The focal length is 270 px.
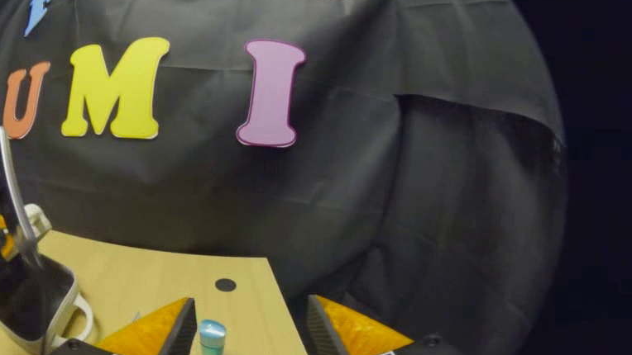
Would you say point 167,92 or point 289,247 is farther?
point 289,247

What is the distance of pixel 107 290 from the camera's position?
1.421 ft

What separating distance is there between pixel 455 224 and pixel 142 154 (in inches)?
35.32

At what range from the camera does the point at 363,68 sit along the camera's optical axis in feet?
2.613

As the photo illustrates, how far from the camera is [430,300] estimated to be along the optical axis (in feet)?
2.377

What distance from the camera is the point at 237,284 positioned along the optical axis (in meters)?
0.627

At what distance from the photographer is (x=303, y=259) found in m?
0.849

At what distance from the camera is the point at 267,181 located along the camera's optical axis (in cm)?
74.5

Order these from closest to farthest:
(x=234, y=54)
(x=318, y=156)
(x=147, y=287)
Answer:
(x=147, y=287) < (x=234, y=54) < (x=318, y=156)

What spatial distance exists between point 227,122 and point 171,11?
1.375 ft

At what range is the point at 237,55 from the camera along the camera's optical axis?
2.063 ft

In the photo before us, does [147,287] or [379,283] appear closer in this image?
[147,287]

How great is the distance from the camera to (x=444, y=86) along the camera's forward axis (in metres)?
0.735

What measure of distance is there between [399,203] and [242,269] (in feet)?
1.807

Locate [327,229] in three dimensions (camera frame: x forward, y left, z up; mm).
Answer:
(848, -42, -184)

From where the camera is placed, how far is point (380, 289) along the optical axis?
88.6 centimetres

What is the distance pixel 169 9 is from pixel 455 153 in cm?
92.9

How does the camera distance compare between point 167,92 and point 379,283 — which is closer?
point 167,92

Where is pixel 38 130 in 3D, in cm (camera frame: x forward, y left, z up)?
(46.6, 77.8, 19.6)

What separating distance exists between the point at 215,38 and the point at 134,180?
0.491 metres

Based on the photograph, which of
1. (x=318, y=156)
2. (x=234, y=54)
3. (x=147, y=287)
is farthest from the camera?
(x=318, y=156)

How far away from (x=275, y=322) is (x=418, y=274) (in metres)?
0.501

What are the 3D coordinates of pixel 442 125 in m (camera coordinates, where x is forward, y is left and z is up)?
(0.770, -0.400, 0.189)
